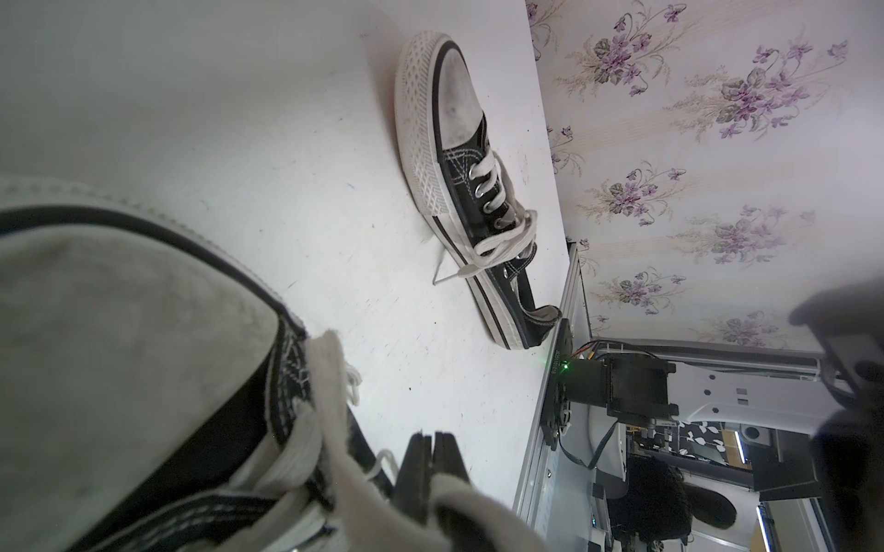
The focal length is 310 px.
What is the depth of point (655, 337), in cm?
75.2
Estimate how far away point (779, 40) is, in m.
0.43
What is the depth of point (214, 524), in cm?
6.7
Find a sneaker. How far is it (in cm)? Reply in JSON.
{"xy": [474, 213], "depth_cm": 20.3}
